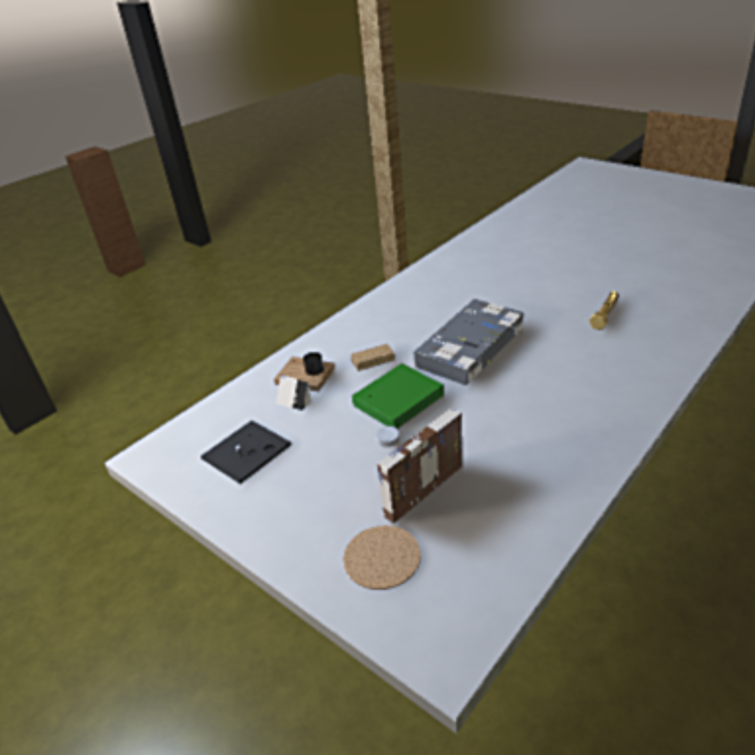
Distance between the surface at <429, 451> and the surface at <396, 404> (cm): 20
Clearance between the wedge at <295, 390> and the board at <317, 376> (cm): 2
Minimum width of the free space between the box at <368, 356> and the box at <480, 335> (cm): 4
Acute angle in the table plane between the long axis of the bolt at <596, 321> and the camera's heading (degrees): 36
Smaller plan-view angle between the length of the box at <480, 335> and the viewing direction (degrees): 41
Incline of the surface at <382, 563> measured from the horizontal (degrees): 0
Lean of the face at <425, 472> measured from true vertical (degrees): 0
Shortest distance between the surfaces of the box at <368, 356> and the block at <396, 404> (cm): 4
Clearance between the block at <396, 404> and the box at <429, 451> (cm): 12
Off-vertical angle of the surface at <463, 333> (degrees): 90
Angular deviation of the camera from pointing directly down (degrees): 54
